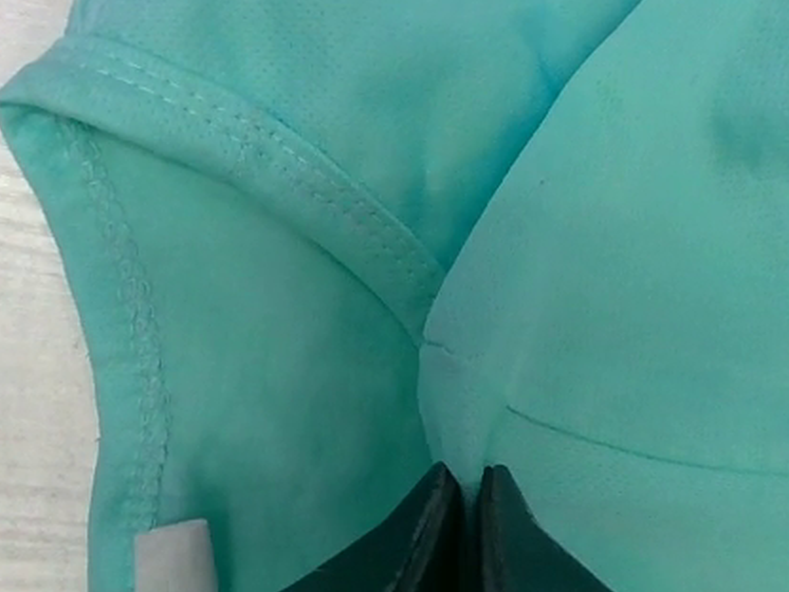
Operator: 2.5 cm forward along the gripper axis — would that still leave it short of the teal cloth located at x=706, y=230?
Robot: Yes.
Operator: Is the teal cloth on the gripper's right or left side?
Robot: Right.
